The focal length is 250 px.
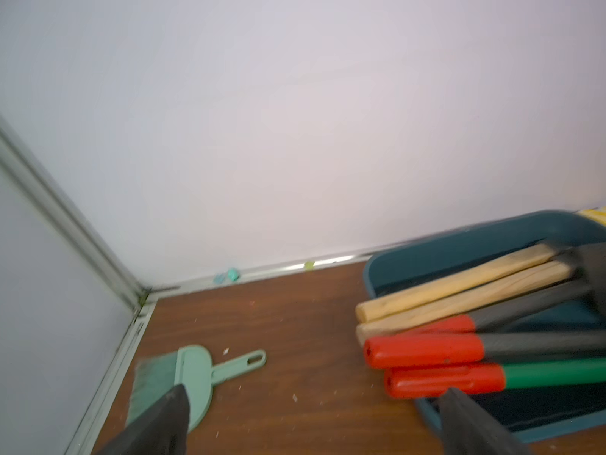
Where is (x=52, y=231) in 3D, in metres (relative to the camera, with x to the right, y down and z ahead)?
(-0.376, 0.007, 0.395)

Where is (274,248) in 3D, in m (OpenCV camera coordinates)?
(-0.054, 0.042, 0.493)

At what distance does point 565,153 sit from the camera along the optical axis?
412 mm

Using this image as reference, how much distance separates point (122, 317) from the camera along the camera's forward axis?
475 mm

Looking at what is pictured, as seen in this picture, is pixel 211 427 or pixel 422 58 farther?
pixel 422 58

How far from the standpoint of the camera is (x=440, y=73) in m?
0.35

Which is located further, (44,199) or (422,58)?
(44,199)

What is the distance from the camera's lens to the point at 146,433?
68 mm

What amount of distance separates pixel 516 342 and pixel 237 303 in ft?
1.27

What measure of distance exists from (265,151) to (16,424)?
1.433 feet

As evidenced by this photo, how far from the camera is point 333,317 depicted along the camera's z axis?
1.290ft

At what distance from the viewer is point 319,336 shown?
0.37m

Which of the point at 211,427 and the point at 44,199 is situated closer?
the point at 211,427

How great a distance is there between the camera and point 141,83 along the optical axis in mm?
335

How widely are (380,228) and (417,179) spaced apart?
0.339 ft

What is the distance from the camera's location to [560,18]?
1.047ft

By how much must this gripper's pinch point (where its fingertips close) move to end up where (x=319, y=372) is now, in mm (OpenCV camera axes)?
(19, 126, 240)

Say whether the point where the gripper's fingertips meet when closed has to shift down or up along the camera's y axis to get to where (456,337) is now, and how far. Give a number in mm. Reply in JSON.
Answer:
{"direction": "down", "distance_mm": 39}

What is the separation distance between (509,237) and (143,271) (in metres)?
0.65

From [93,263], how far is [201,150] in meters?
0.27

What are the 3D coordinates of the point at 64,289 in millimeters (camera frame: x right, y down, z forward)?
(-361, 88, 392)

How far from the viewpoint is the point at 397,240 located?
49.4 cm

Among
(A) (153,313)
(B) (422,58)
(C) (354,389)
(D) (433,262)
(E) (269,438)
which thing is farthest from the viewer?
(A) (153,313)

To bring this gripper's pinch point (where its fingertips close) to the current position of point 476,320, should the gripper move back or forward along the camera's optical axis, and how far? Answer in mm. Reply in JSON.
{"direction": "forward", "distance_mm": 172}

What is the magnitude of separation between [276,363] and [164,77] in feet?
1.23

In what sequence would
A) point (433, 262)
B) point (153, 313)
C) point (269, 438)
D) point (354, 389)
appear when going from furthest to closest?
point (153, 313), point (433, 262), point (354, 389), point (269, 438)

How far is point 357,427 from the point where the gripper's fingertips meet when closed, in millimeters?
248
